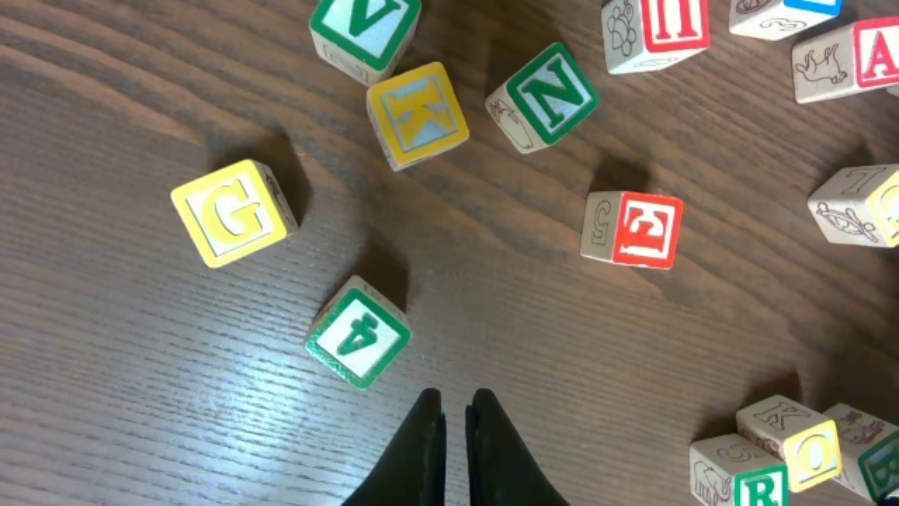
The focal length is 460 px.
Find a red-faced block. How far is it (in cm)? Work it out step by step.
Location: (632, 219)
Edge pixels: (585, 222), (677, 235)
Size in the image = √((677 − 585)² + (235 − 222)²) = 93 px
Real size ≈ 3.9 cm
Distance = focal length × real size ÷ size in the image = 460 × 3.9 ÷ 93 = 19.3 cm
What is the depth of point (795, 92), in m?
0.229
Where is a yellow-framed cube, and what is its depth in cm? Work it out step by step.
Location: (232, 208)
Edge pixels: (216, 172), (254, 252)
Size in the image = √((254 − 216)² + (252 − 172)²) = 89 px
Real size ≈ 3.0 cm
Distance = focal length × real size ÷ size in the image = 460 × 3.0 ÷ 89 = 15.5 cm
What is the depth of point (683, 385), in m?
0.235
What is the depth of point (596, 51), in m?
0.208
